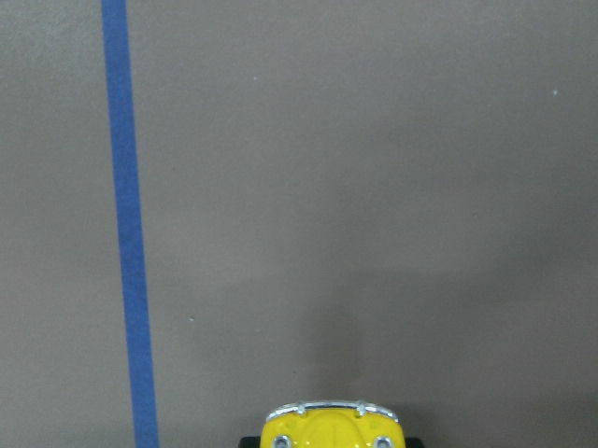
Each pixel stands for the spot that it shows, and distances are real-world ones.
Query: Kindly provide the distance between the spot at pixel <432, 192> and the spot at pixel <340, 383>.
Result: Approx. 9.0 cm
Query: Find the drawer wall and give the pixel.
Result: No drawer wall in view
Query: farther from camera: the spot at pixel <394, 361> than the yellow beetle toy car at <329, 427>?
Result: Yes
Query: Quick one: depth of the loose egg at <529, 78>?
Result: Not in this picture
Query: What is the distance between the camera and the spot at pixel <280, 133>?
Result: Approx. 18.1 cm
